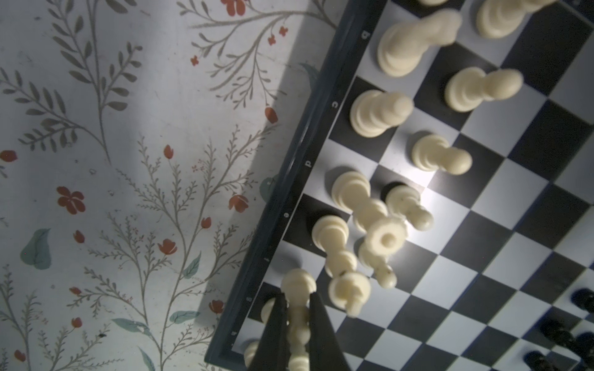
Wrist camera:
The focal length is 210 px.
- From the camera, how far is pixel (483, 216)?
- Roughly 11 cm from the viewpoint.
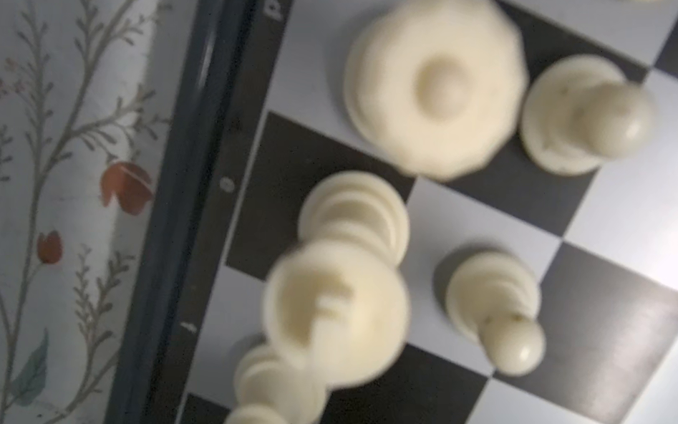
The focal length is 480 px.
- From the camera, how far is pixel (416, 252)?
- Roughly 9 cm from the viewpoint.
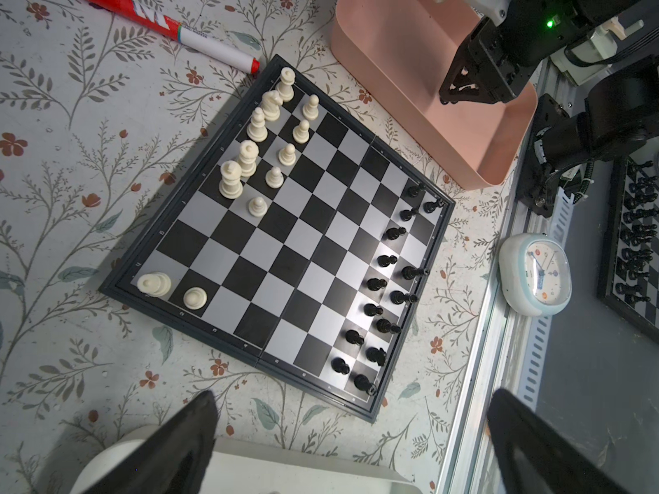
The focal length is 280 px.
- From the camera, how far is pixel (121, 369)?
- Roughly 23 cm from the viewpoint.
